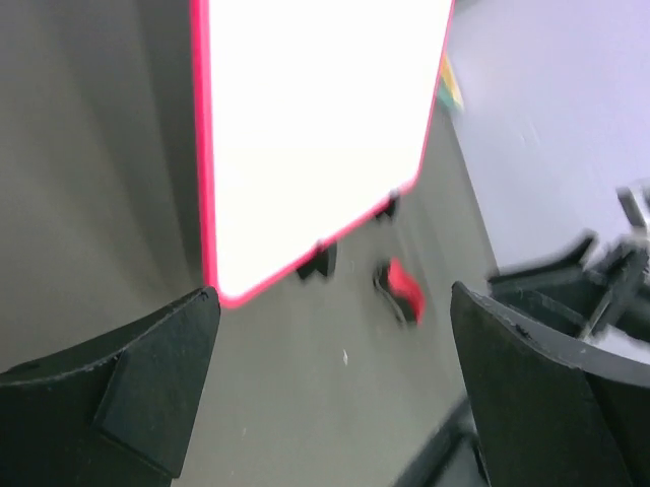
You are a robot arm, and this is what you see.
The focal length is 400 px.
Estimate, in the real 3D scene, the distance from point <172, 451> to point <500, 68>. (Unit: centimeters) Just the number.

90.3

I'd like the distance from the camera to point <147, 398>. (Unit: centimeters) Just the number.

9.4

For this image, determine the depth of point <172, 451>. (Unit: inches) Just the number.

4.2

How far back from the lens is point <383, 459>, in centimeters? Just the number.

34.3

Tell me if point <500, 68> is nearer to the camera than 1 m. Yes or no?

Yes.

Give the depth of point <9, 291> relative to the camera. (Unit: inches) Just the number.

6.7

